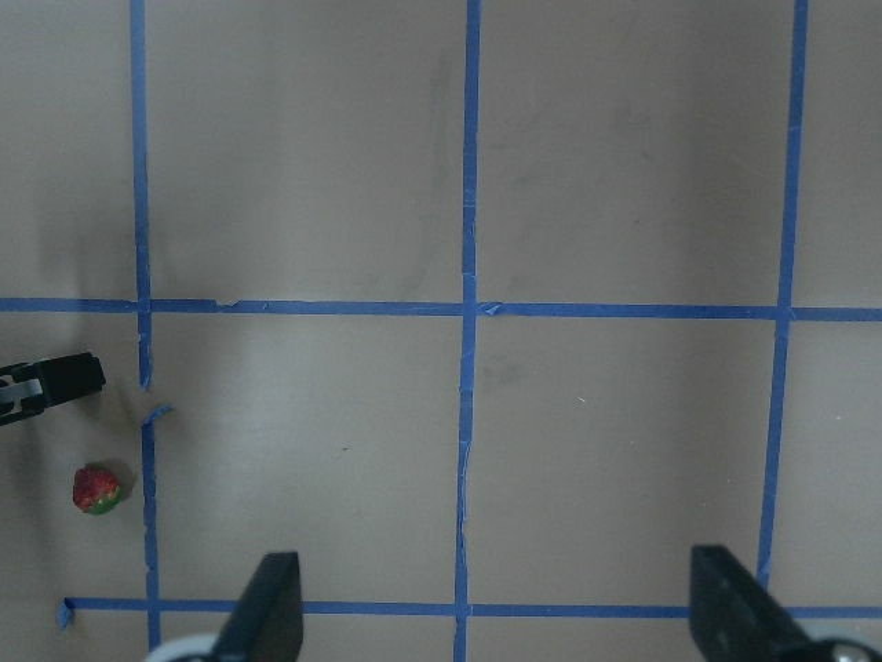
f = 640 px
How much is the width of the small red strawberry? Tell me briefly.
Roughly 33 mm.
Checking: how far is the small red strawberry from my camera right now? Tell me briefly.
474 mm, roughly.
